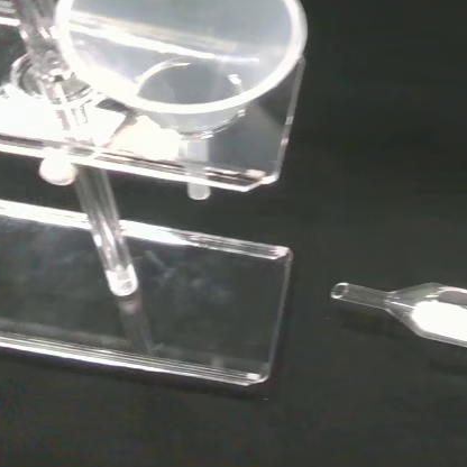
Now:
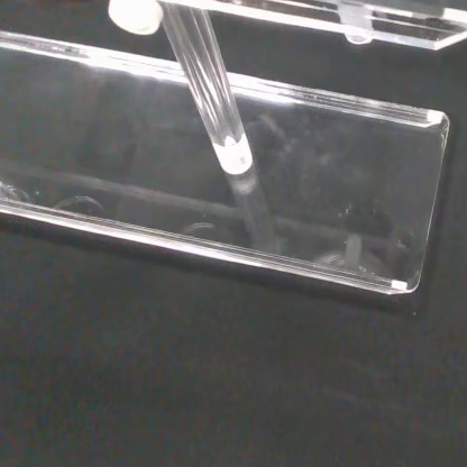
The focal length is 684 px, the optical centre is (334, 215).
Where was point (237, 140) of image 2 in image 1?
[125, 268]
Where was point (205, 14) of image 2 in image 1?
[105, 172]
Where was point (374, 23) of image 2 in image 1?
[209, 176]
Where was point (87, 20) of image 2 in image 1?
[6, 181]
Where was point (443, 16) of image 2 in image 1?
[246, 173]
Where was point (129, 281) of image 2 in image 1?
[29, 384]
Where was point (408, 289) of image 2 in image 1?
[259, 379]
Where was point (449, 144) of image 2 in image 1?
[292, 270]
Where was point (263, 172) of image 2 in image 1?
[145, 293]
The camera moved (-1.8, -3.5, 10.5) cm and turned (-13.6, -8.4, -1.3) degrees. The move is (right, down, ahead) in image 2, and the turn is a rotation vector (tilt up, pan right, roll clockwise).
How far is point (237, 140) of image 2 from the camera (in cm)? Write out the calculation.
In image 1: (125, 268)
Lens distortion: small
With the camera's turn undone = (125, 268) rotated by (13.6, 8.4, 1.3) degrees = (230, 102)
Parallax in y = 102 − 140 = -38 px
Pixels from centre = 102 − 215 = -113 px
Depth = (focal length × move down − pixels from centre × move ahead) ÷ parallax = (684 × (-3.5) − (-113) × 10.5) ÷ (-38) = (-2394 − (-1186.5)) ÷ (-38) = -1207.5 ÷ (-38) = 31.8 cm
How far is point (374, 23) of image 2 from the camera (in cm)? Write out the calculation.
In image 1: (209, 176)
Lens distortion: small
With the camera's turn undone = (209, 176) rotated by (13.6, 8.4, 1.3) degrees = (311, 8)
Parallax in x = 311 − 374 = -63 px
Pixels from centre = 311 − 334 = -23 px
Depth = (focal length × move right − pixels from centre × move ahead) ÷ parallax = (684 × (-1.8) − (-23) × 10.5) ÷ (-63) = (-1231.2 − (-241.5)) ÷ (-63) = -989.7 ÷ (-63) = 15.7 cm
